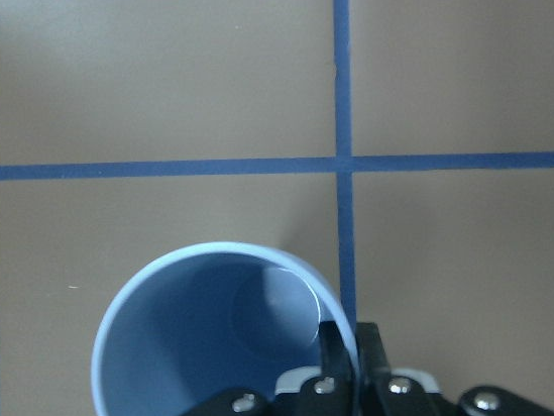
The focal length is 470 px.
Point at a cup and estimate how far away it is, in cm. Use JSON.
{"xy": [219, 316], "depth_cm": 22.8}
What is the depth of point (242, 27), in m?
0.295
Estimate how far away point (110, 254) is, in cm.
30.5
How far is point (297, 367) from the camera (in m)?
0.244
